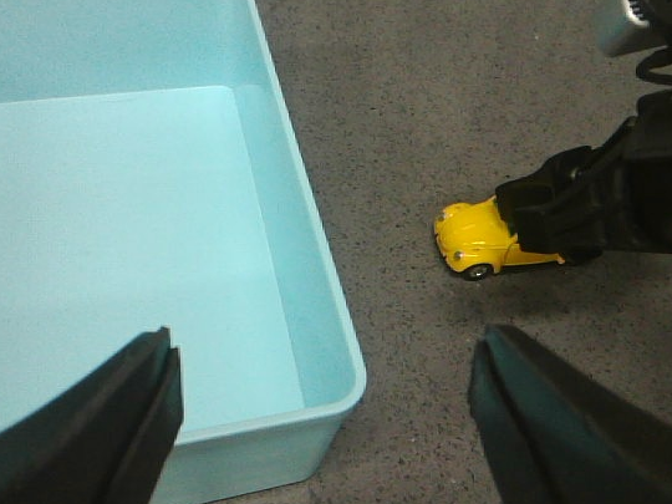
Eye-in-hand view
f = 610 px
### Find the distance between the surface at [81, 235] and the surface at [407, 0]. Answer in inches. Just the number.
14.6

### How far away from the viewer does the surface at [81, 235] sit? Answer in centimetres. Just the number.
36.8

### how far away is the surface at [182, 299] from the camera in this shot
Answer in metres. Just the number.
0.348

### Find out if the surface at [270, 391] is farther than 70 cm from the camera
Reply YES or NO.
NO

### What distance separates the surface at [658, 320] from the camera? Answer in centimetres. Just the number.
37.1

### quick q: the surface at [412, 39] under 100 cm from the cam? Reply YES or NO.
YES

